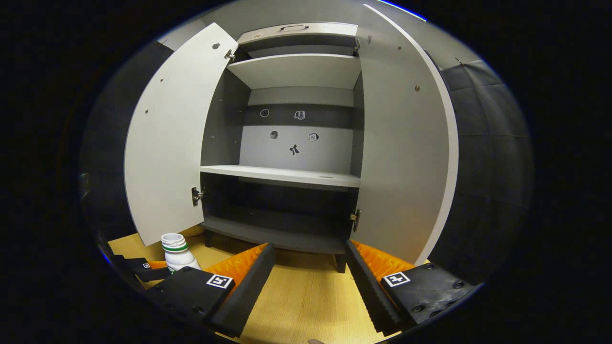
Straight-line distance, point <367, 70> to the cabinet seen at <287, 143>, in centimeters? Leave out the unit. 42.4
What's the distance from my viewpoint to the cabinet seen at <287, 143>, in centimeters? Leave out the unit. 59.0
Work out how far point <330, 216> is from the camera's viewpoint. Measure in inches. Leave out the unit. 24.2
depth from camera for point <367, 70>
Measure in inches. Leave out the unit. 10.3
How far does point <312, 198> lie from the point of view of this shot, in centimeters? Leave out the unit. 60.9
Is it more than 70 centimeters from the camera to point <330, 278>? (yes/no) no
